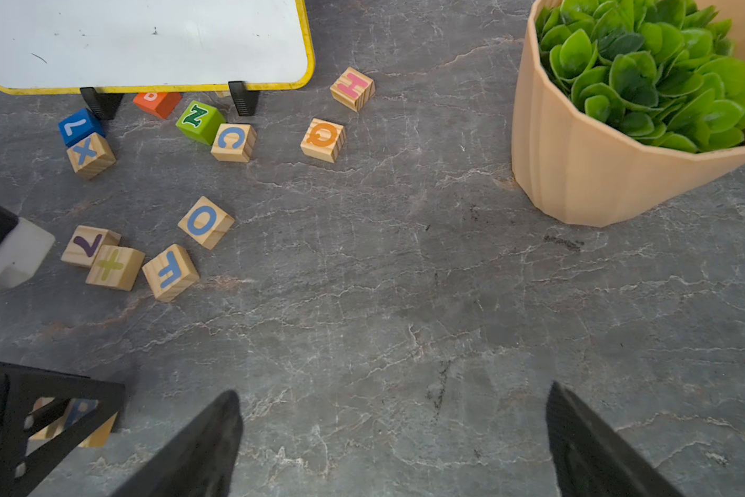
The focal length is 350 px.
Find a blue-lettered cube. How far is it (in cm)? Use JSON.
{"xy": [79, 123], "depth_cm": 34.0}
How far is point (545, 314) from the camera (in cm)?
25.0
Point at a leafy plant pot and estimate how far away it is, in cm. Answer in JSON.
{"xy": [591, 176], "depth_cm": 19.6}
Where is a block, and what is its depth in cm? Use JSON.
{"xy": [205, 222], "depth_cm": 28.7}
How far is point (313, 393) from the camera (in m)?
0.244
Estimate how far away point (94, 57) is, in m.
0.325
